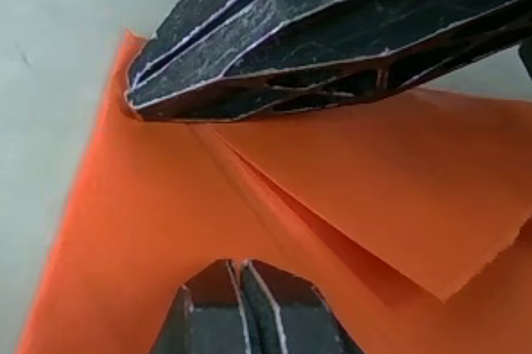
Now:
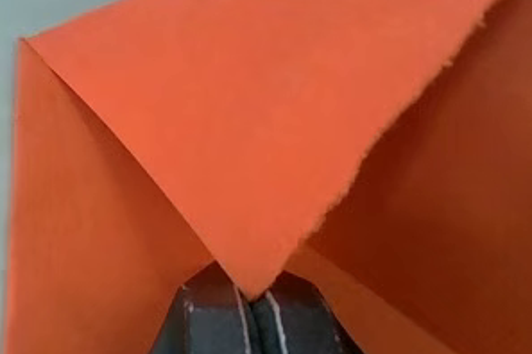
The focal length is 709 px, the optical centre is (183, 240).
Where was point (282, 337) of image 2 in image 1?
on the gripper
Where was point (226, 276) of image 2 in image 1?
on the gripper
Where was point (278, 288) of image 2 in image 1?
on the gripper
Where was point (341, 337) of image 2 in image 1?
on the gripper
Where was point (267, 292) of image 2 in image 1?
on the gripper
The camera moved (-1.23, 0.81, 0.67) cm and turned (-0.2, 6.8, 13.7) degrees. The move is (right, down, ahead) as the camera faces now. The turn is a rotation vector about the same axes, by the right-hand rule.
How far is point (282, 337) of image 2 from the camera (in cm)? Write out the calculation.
Same point in image 1: it moves with the camera, so can't triangulate
Depth: about 7.1 cm
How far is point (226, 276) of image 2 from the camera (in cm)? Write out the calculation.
Same point in image 1: it moves with the camera, so can't triangulate
Depth: about 8.1 cm
